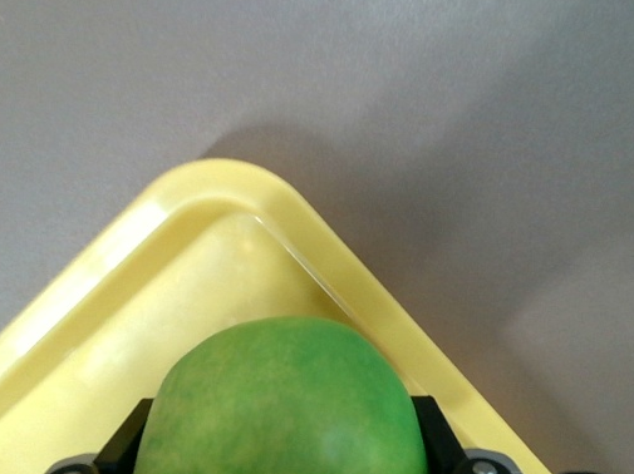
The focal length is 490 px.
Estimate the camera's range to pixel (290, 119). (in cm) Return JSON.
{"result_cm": 18.2}
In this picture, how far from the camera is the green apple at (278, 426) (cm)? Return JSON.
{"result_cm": 11.3}
